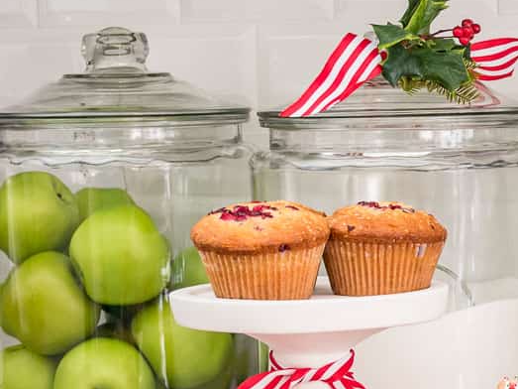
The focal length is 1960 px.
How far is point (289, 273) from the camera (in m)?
1.29
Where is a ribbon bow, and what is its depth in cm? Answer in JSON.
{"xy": [369, 61], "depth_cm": 139.1}
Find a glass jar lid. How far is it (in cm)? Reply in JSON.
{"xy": [410, 105], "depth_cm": 142.4}
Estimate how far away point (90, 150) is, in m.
1.51
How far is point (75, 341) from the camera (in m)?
1.50
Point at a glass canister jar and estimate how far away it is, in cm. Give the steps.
Pixel: (470, 207)
Endpoints: (361, 88), (515, 371)
Size in pixels = √((515 − 361)² + (371 − 88)²) = 322 px
Actual size ≈ 23.8 cm
Distance = focal length × actual size / size in pixels = 1960 × 23.8 / 322 = 144.9 cm
